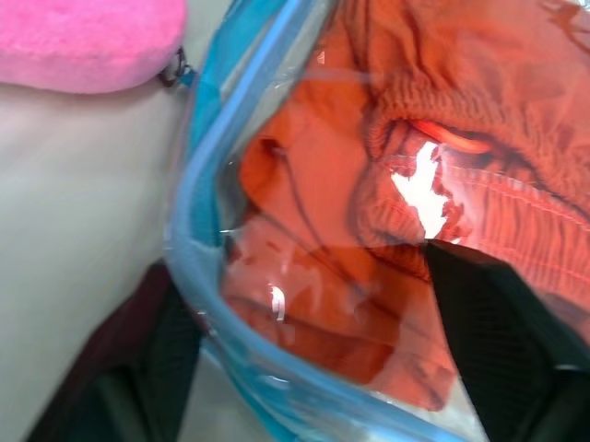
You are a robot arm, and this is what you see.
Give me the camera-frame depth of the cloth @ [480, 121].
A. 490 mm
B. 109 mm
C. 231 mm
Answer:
B.
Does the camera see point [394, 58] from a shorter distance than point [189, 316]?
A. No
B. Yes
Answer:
A.
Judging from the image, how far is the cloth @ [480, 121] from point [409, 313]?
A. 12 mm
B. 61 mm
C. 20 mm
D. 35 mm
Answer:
B.
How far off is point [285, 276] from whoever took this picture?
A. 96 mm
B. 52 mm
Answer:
A.
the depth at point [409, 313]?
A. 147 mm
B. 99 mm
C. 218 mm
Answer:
B.
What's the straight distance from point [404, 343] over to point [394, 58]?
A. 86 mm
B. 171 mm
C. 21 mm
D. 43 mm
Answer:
A.
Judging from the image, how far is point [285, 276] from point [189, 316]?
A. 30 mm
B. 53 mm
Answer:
A.
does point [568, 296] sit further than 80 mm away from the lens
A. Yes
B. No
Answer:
A.
